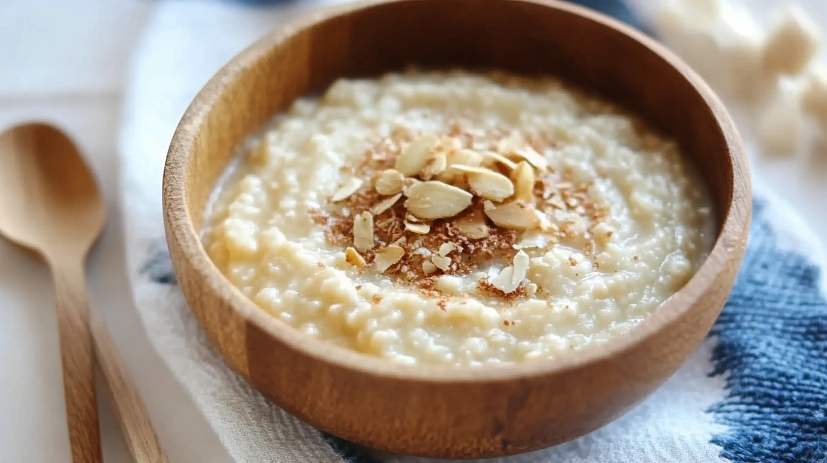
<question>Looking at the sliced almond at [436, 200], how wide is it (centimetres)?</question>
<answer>0.9 centimetres</answer>
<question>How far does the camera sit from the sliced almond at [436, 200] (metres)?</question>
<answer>0.307 metres</answer>
